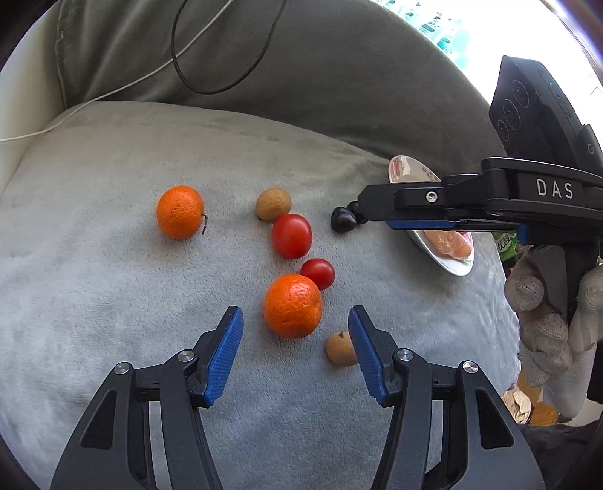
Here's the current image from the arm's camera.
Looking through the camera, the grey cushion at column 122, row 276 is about 0.12 m away.
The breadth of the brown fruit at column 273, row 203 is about 0.03 m.
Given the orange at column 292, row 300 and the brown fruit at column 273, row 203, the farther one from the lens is the brown fruit.
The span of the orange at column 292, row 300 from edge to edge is 0.04 m.
